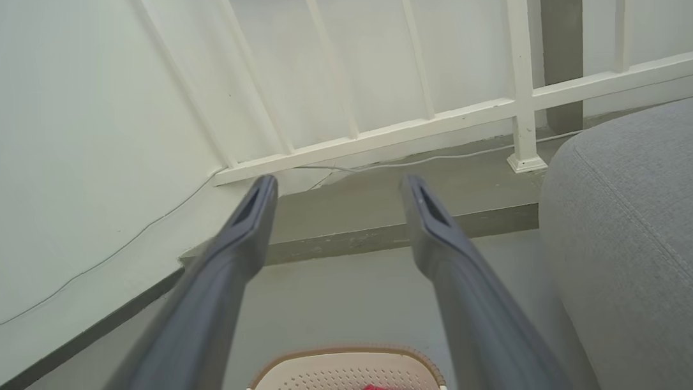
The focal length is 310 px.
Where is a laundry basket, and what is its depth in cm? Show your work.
Position in the image: (388, 366)
Opposite edges: (265, 367), (436, 367)
Span in the image = 436 - 265 = 171 px
Actual span ≈ 24.9 cm
Depth = focal length · actual span / span in the image = 310 · 24.9 / 171 = 45.1 cm
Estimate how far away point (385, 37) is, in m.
0.917
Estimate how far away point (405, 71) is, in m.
0.953
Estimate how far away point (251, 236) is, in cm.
8.2
